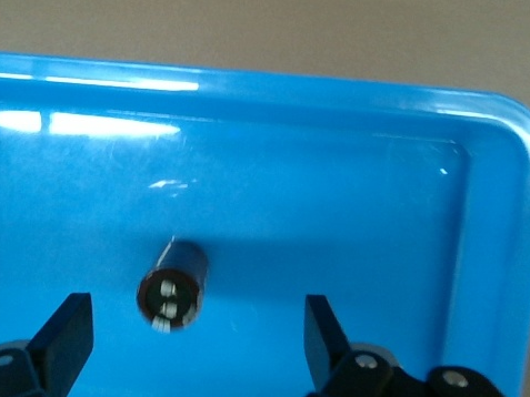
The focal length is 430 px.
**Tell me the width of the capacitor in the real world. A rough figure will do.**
approx. 3 centimetres

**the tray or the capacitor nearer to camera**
the capacitor

